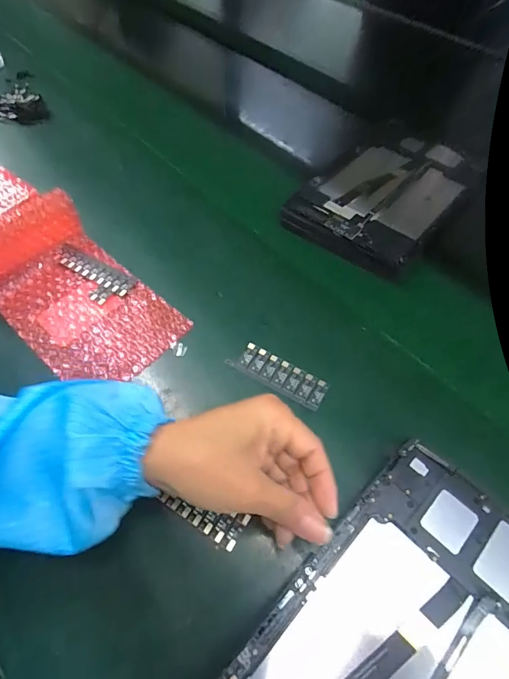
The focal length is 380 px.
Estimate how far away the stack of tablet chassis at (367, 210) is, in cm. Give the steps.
Endpoints: (444, 143), (343, 258)
True span ≈ 18.7 cm
Span in pixels = √((444 - 343)² + (258 - 143)²) = 153 px
Distance from the camera = focal length × true span / span in pixels = 380 × 18.7 / 153 = 46.4 cm
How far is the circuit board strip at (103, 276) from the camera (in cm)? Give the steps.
Endpoints: (60, 257), (125, 296)
True span ≈ 8.0 cm
Span in pixels = √((125 - 60)² + (296 - 257)²) = 76 px
Distance from the camera = focal length × true span / span in pixels = 380 × 8.0 / 76 = 40.0 cm
